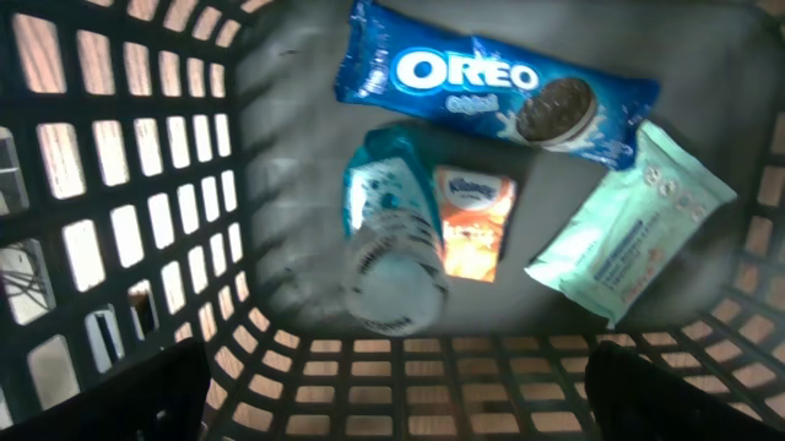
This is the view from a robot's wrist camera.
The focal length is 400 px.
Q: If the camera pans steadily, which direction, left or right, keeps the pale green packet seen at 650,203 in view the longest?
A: right
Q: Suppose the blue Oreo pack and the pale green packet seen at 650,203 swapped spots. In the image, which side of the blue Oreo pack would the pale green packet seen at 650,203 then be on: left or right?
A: left
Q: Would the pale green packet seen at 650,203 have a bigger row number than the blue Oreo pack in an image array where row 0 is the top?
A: yes
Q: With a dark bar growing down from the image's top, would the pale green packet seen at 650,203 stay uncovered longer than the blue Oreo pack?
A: yes
